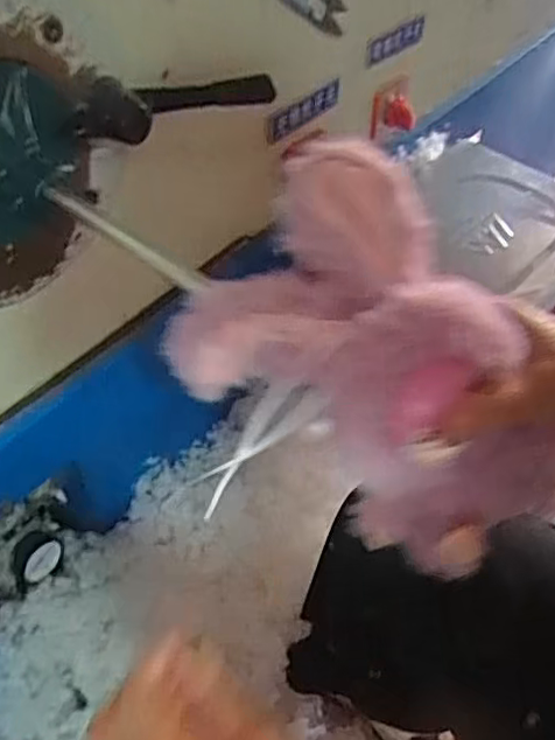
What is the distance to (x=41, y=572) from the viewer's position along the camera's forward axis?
690 millimetres

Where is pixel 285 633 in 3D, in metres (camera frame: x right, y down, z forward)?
(0.007, 0.254, 0.643)

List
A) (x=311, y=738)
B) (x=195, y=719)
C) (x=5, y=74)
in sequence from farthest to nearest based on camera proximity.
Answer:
(x=311, y=738) → (x=5, y=74) → (x=195, y=719)

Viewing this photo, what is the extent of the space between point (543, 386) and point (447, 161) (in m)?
0.544

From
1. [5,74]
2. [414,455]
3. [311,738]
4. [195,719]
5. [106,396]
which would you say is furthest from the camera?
[311,738]

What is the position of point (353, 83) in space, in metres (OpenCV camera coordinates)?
(0.082, -0.299, 0.756)

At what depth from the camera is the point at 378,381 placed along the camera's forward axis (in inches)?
11.95

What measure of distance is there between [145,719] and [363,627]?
402 millimetres

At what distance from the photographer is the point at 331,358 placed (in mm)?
312

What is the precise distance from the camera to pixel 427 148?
2.711 feet

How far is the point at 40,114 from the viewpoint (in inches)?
16.87

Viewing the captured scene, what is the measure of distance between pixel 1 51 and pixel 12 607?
0.491 metres

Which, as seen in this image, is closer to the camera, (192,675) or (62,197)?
(192,675)

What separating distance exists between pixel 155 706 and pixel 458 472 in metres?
0.179

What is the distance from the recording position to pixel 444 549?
35.2 cm

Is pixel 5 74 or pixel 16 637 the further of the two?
pixel 16 637

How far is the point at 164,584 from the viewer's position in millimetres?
656

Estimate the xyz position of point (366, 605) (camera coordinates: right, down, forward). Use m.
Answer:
(0.083, 0.219, 0.621)

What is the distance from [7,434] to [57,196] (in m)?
0.218

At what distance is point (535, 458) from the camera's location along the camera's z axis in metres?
0.345

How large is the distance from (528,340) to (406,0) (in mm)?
572

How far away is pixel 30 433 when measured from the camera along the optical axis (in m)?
0.564
